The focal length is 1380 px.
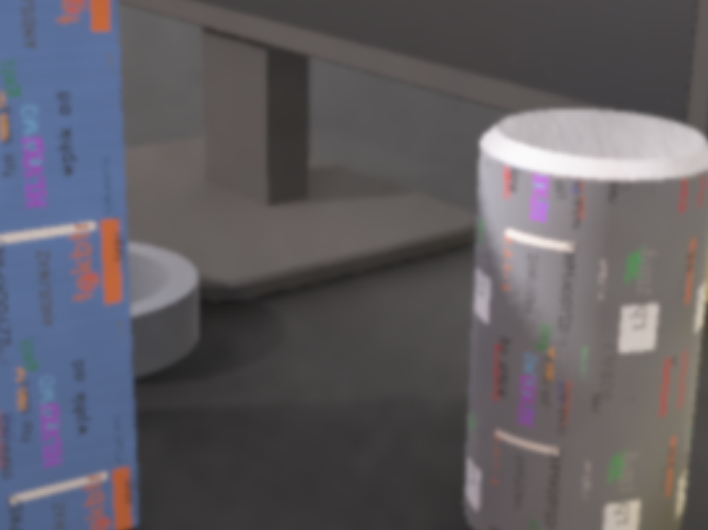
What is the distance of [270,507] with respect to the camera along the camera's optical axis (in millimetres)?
426

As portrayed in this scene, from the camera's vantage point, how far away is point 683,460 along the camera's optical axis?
0.390 meters

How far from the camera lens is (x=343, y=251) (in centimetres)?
62.5

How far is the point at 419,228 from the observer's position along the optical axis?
2.163 ft

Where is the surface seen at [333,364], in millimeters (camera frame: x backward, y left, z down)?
(-530, 8, 38)

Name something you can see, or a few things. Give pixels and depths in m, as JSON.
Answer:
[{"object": "can", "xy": [586, 335], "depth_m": 0.361}]

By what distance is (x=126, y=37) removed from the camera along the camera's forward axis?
1.164 meters

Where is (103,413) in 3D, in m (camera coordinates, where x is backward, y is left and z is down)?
(-0.397, 0.069, 0.042)

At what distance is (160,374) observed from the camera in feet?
1.705

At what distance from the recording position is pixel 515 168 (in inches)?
14.09

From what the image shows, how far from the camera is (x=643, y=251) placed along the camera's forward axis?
35.3 cm
